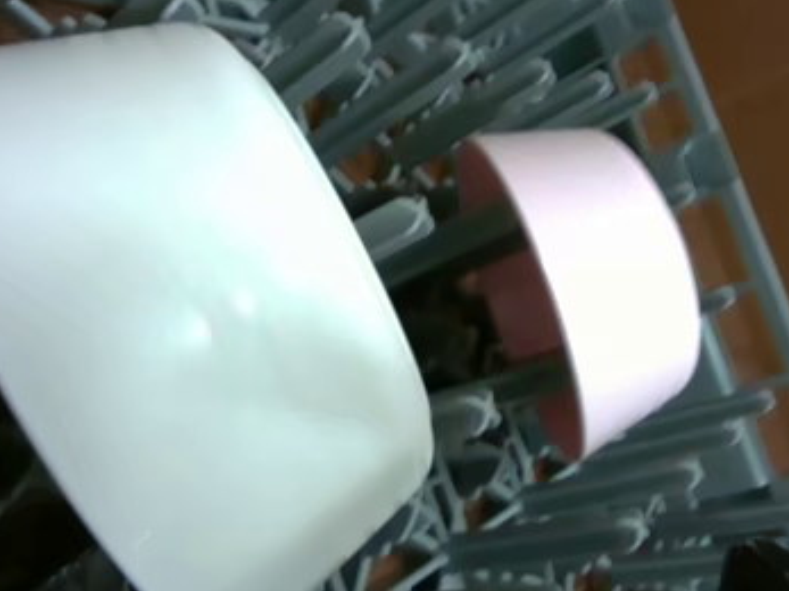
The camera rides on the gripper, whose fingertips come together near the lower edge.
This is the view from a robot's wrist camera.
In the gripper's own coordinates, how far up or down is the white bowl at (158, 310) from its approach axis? 1.3 inches up
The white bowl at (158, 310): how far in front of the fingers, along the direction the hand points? 0.4 inches
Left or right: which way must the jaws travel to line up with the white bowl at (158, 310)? left
